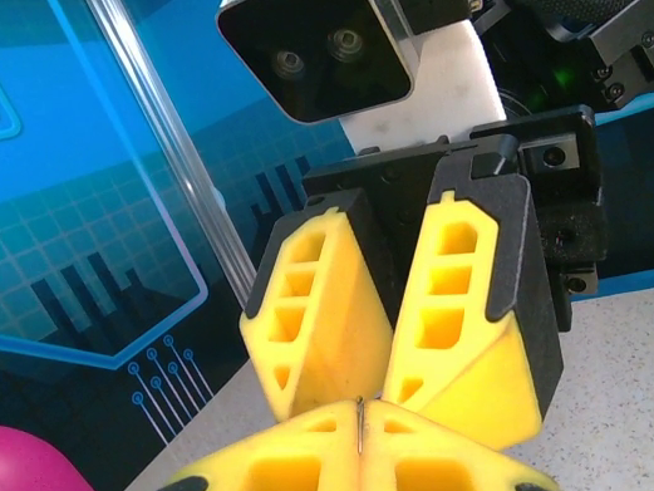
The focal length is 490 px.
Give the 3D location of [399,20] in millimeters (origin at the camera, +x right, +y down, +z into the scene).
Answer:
(18, -56, 121)

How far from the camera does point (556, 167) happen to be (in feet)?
0.444

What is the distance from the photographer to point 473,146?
0.444 feet

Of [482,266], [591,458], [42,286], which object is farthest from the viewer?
[42,286]

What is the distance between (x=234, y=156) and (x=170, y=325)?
298 millimetres

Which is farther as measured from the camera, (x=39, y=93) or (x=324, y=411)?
(x=39, y=93)

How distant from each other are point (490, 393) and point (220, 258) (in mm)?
834

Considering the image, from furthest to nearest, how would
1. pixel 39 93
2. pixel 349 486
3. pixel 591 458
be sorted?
1. pixel 39 93
2. pixel 591 458
3. pixel 349 486

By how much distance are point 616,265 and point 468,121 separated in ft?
1.967

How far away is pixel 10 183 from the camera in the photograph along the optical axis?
64.6 cm

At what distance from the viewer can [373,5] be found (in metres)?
0.112

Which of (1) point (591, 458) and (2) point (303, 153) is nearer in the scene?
(1) point (591, 458)

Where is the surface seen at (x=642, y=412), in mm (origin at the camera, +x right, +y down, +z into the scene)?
(272, 144, 402)

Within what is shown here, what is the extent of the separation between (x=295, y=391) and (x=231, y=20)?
92 millimetres

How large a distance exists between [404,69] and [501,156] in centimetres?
3.4

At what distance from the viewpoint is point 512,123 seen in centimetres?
14.0

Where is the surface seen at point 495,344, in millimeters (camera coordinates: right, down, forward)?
(32, 19, 92)

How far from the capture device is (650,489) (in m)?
0.336

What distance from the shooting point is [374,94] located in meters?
0.134

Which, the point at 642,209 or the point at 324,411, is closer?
the point at 324,411

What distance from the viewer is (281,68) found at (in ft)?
0.434

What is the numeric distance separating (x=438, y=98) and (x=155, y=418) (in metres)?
0.712

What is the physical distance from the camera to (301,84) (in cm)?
13.6
